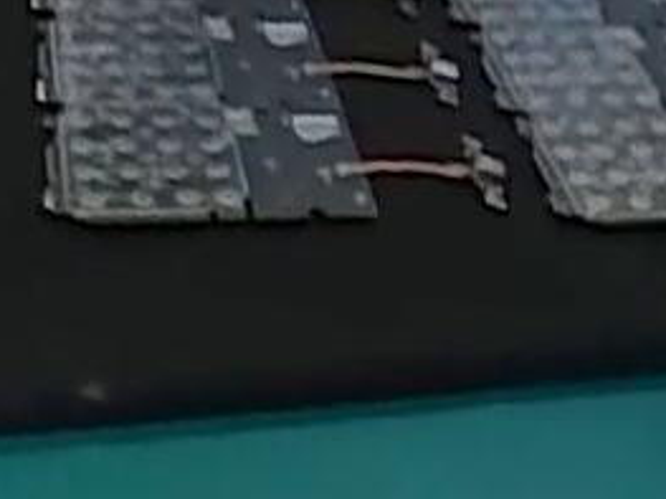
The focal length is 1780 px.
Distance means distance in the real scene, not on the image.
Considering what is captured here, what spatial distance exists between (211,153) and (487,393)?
10.2 cm

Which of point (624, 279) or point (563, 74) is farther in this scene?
point (563, 74)

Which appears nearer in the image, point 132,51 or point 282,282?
point 282,282

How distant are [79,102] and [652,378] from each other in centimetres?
17.0

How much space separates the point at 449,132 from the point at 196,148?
0.230 feet

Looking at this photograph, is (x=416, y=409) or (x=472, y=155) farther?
(x=472, y=155)

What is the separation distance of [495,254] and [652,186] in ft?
0.162

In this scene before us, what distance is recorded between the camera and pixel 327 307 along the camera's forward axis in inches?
16.72

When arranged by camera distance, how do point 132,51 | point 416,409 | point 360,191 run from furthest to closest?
1. point 132,51
2. point 360,191
3. point 416,409

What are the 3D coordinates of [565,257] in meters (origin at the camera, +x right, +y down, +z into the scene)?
(0.059, 0.002, 0.447)

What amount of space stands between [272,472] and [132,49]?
0.517ft

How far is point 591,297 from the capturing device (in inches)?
17.04

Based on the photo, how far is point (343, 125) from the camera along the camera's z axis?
0.478 metres

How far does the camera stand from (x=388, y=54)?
513mm

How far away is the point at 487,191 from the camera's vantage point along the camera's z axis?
466mm

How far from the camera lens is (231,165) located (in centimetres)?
45.6

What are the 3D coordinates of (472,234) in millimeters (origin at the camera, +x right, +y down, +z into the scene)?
(36, -4, 454)

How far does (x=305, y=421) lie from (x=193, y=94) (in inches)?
4.82

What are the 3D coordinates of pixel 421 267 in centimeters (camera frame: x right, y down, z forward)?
(2.2, 0.4, 44.0)

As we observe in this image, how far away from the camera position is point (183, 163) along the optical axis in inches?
17.86

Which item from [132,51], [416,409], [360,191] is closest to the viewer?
[416,409]

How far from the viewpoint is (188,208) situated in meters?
0.437

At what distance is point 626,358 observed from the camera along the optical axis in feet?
1.387
